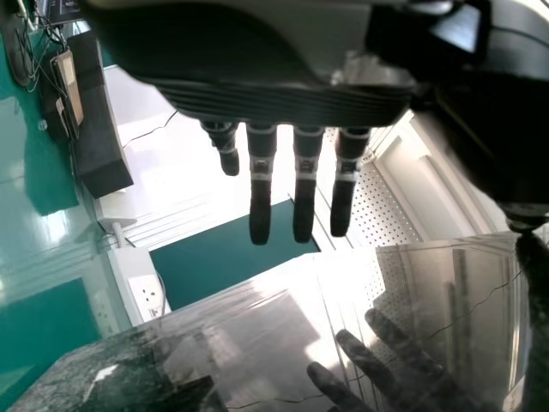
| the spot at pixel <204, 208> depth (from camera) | 85.2 cm |
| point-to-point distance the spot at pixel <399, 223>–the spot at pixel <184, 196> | 61.0 cm |
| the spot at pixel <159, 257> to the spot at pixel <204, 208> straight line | 17.0 cm |
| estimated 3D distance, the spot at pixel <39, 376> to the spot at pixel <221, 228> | 65.2 cm |
